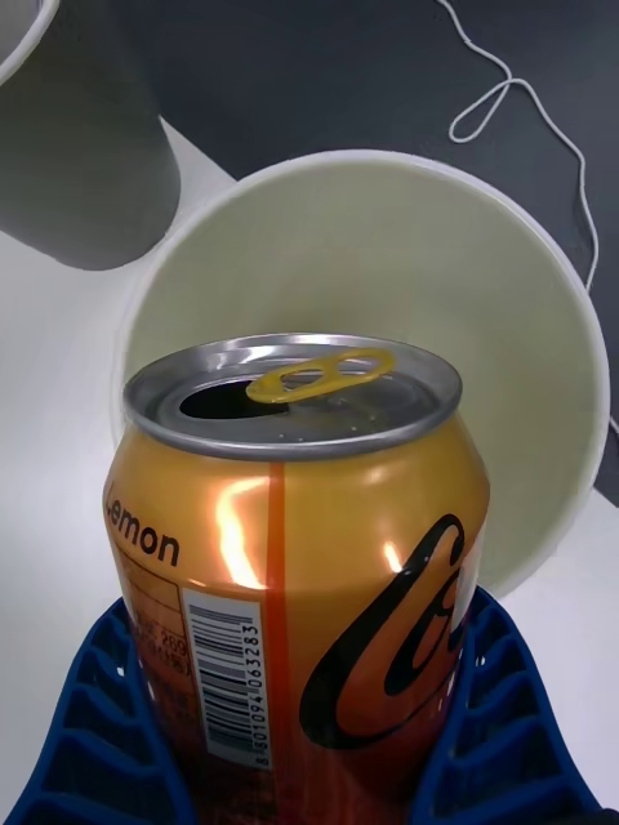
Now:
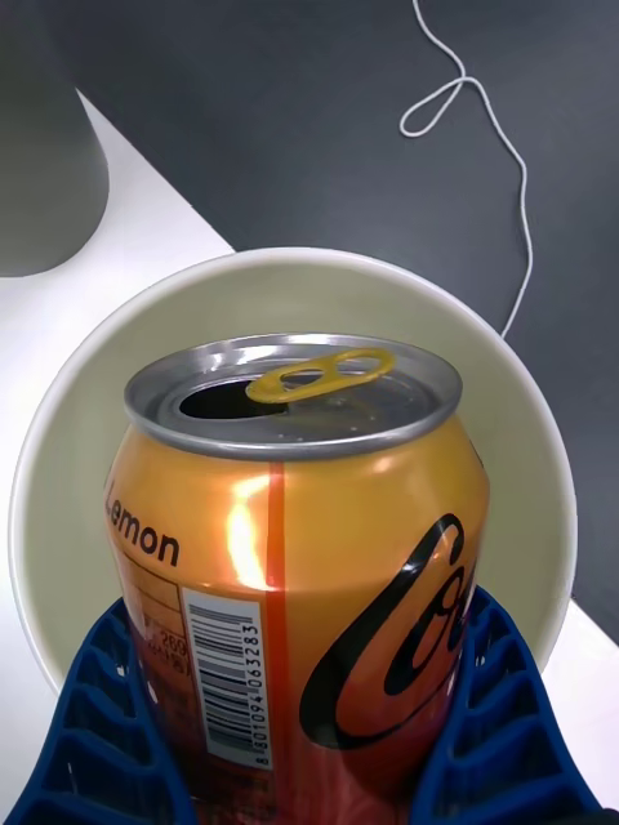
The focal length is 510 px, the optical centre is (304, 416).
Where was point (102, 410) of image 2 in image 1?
[182, 315]
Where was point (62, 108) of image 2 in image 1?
[142, 110]
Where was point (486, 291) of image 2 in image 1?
hidden
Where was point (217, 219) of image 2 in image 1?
hidden
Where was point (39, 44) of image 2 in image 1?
[124, 55]
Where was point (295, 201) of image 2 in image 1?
hidden
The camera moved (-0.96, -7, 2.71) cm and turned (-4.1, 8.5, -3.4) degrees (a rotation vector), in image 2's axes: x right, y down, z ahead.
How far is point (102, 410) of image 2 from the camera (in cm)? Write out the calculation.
In image 1: (182, 315)
Lens distortion: small
Without the rotation = (182, 315) rotated by (4.1, -8.5, 3.4) degrees = (103, 261)
Parallax in y = 261 - 410 = -149 px
Pixels from centre = 261 - 416 = -155 px
Depth = (focal length * move down - pixels from centre * move ahead) / parallax = (510 * (-7) - (-155) * 2.71) / (-149) = (-3570 - (-420.05)) / (-149) = -3149.95 / (-149) = 21.1 cm
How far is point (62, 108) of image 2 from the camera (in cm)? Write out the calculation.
In image 1: (142, 110)
Lens distortion: small
Without the rotation = (142, 110) rotated by (4.1, -8.5, 3.4) degrees = (65, 24)
Parallax in y = 24 - 108 = -84 px
Pixels from centre = 24 - 416 = -392 px
Depth = (focal length * move down - pixels from centre * move ahead) / parallax = (510 * (-7) - (-392) * 2.71) / (-84) = (-3570 - (-1062.32)) / (-84) = -2507.68 / (-84) = 29.9 cm
